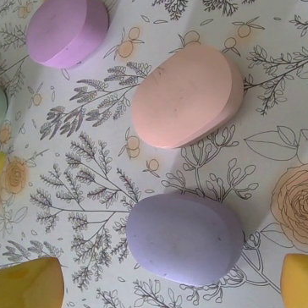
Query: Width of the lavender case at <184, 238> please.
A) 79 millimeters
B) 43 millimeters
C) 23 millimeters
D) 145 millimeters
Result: B) 43 millimeters
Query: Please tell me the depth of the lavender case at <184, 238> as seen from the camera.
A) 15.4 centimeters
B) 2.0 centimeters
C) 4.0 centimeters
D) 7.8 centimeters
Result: A) 15.4 centimeters
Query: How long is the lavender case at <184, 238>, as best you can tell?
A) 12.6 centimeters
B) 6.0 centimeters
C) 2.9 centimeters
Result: B) 6.0 centimeters
